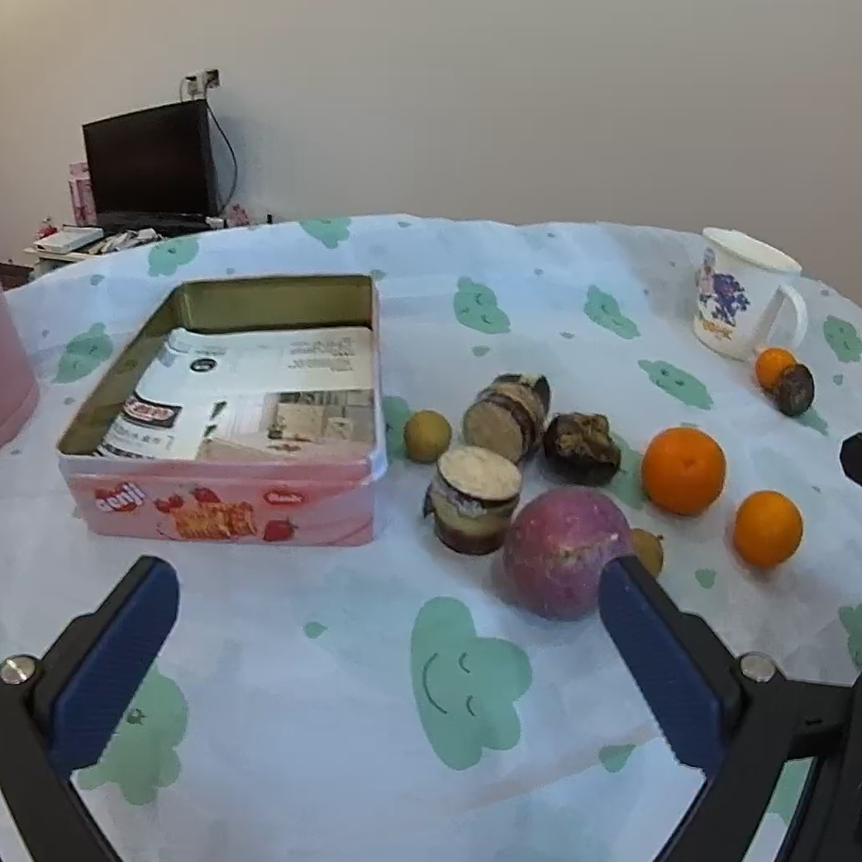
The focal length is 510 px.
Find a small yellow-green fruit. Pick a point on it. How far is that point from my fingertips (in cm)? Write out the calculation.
Where the fingertips would meet: pixel (386, 548), depth ≈ 13.1 cm
Small yellow-green fruit: pixel (426, 431), depth ≈ 25.6 cm
Forward = object depth − fingertip depth = 25.6 − 13.1 = 12.5 cm
Right of the fingertips ≈ 2.0 cm
Down from the fingertips ≈ -2.8 cm
Straight-line distance = √(forward² + right² + down²) = √(12.5² + 2.0² + (-2.8)²) = 13.0 cm
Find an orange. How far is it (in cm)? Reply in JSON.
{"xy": [683, 472], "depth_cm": 21.5}
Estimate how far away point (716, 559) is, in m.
0.203
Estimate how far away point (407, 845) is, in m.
0.114
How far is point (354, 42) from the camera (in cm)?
121.9
